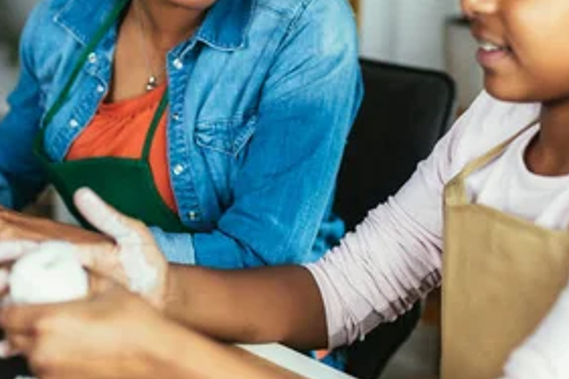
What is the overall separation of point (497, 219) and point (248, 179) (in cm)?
48

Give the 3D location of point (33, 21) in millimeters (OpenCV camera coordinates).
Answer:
(-399, -267, 1836)

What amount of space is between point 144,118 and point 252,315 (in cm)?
49

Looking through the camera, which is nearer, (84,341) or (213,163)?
(84,341)

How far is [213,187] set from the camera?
1.62 metres

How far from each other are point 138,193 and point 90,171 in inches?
3.1

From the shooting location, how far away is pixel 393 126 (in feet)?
5.60

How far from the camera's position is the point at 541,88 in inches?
41.1

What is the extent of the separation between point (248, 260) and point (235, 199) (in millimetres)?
133

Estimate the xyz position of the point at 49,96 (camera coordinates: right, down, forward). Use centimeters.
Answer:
(-37, -15, 180)

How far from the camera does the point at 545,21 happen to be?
0.99 m

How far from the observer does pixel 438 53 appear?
2.70m

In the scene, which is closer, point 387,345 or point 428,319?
point 387,345

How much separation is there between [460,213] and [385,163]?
1.76 ft

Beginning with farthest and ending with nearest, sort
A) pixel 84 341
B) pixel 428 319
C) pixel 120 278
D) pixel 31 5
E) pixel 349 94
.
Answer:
pixel 31 5
pixel 428 319
pixel 349 94
pixel 120 278
pixel 84 341

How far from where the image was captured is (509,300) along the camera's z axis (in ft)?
3.70

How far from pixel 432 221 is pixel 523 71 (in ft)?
1.01

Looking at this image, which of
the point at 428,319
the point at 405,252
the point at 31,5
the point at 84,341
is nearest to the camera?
the point at 84,341

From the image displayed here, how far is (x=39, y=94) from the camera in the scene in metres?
1.85

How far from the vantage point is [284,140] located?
1528 millimetres

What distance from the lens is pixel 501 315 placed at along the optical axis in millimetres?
1139

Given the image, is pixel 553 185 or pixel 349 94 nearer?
pixel 553 185

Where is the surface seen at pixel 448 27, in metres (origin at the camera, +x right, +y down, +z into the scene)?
(0.33, -0.33, 2.38)
